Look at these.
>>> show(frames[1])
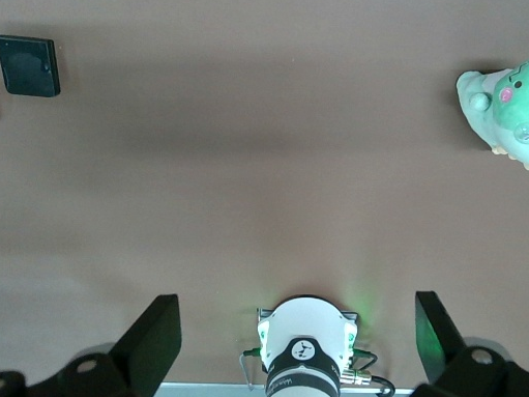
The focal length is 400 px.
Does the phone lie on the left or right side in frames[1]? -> left
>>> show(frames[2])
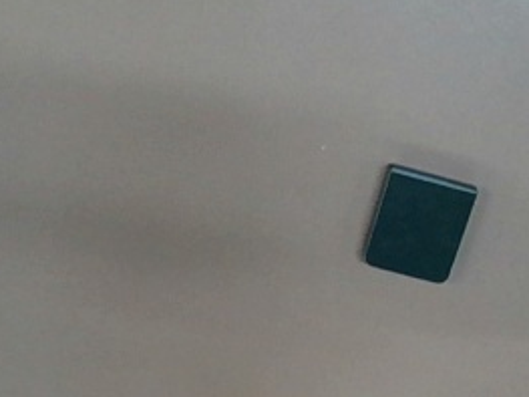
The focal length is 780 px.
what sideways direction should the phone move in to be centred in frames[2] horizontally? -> left
